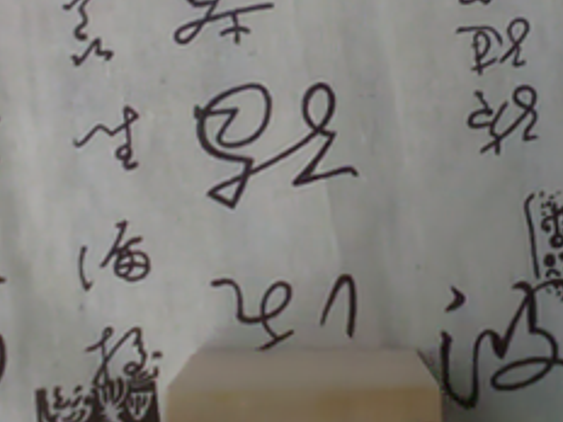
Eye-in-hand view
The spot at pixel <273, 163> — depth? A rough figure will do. 298mm
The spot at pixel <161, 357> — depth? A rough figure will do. 301mm
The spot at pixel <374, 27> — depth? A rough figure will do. 296mm
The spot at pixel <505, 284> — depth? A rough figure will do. 295mm
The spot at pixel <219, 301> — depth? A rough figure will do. 299mm
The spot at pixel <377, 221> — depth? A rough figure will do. 297mm
